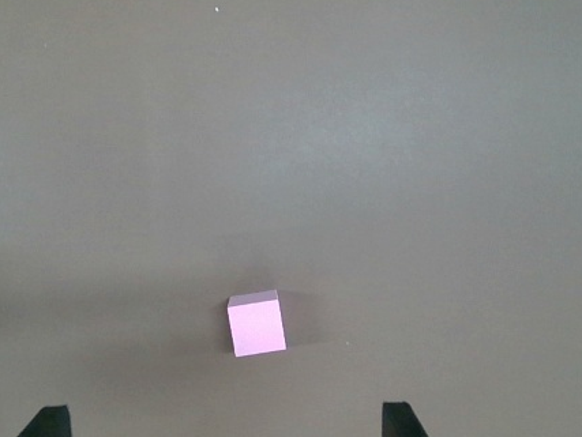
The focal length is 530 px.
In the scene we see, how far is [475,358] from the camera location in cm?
68.2

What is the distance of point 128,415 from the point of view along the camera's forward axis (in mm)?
671

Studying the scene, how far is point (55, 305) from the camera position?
2.166ft

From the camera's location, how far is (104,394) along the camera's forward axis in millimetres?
668

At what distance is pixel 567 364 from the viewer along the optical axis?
0.686m

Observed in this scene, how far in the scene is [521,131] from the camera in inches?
26.34

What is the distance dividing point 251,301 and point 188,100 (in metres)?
0.261

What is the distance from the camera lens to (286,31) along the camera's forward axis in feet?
2.140

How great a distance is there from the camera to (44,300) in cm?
66.0

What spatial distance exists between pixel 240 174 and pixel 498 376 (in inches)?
16.41

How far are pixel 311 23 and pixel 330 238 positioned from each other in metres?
0.268

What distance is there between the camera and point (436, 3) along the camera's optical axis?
2.155 feet

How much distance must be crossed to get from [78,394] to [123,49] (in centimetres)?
44.5

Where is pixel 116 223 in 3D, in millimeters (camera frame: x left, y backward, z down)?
(222, -658, 7)

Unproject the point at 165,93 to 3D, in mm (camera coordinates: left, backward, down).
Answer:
(157, -651, -157)

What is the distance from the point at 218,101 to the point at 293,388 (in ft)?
1.237

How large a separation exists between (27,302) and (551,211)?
675mm

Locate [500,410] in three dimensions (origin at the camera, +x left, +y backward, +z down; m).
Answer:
(-0.268, -0.687, 0.247)
